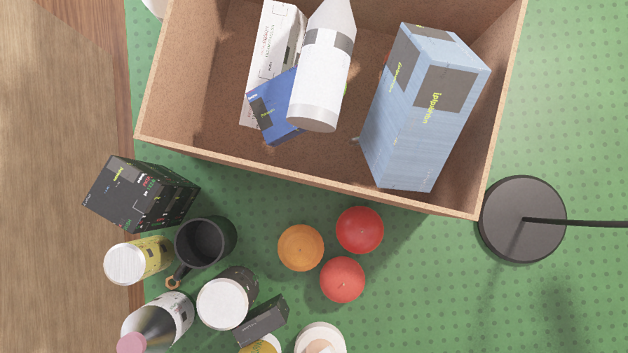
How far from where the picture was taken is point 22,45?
1.080m

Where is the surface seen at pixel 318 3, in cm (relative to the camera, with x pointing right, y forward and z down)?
(0.7, 68.9, -24.7)

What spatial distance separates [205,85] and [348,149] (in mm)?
236

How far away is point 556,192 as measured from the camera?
2.354 feet

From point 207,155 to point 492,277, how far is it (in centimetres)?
47.1

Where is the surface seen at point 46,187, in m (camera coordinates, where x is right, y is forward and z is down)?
(-0.627, 1.129, 0.025)

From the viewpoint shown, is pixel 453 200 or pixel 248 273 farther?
pixel 248 273

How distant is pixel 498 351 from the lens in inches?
28.44

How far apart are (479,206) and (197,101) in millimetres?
418

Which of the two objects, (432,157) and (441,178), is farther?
(441,178)

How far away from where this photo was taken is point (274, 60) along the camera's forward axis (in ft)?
2.035

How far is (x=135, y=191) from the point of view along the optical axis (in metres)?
0.546

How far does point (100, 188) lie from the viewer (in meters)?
0.546

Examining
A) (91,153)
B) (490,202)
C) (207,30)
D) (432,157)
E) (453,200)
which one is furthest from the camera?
(91,153)

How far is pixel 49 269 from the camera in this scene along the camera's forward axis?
1.112m

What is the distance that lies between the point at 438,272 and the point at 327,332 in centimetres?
18.9

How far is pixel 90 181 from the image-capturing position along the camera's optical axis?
4.441 ft
